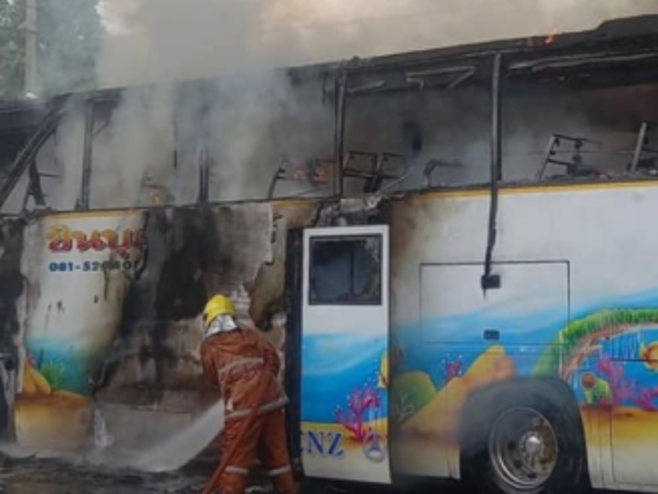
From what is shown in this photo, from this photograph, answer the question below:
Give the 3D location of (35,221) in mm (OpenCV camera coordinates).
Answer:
(-2334, -210, 9972)

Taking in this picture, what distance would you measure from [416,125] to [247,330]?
1.84m

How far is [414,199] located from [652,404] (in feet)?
6.84

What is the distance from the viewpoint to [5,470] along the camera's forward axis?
9.71 meters

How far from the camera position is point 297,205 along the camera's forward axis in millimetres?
8338

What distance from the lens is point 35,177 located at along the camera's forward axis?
33.3 ft

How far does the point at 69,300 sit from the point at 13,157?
1.56 meters

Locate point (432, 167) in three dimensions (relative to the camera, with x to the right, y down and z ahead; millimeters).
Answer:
(694, -532, 7965)

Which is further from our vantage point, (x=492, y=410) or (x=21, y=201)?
(x=21, y=201)

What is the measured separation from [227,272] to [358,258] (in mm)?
1189

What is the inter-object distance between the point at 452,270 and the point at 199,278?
2.20 m

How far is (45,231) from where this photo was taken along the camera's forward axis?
32.4 feet

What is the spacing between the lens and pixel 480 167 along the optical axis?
25.1 ft

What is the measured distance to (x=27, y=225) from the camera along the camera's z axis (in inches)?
395

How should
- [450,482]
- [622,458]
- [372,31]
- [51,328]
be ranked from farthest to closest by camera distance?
[372,31], [51,328], [450,482], [622,458]

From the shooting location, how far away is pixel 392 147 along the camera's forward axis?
8.41 metres

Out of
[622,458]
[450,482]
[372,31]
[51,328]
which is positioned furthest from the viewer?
[372,31]

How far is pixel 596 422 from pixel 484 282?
113cm

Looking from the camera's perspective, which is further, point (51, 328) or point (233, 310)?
point (51, 328)

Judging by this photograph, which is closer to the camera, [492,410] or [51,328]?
[492,410]

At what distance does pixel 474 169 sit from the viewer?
25.3 ft

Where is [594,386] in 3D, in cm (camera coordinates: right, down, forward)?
(155, 82, 686)

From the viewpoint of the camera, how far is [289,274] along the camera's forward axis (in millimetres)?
8350
